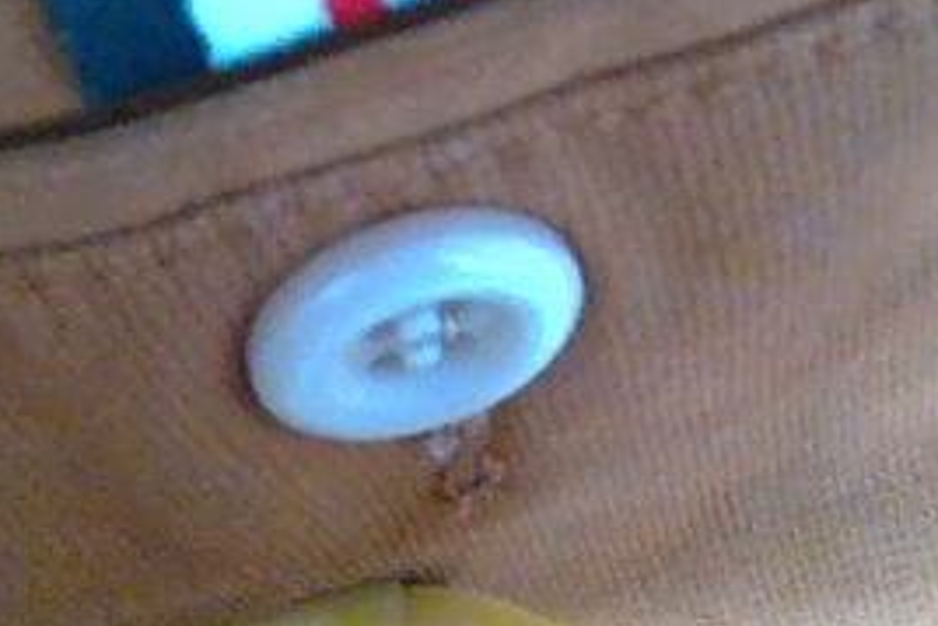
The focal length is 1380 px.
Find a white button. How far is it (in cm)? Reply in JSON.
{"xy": [404, 330], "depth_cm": 6.9}
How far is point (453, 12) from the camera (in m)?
0.061
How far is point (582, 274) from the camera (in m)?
0.072
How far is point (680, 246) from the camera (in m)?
0.072
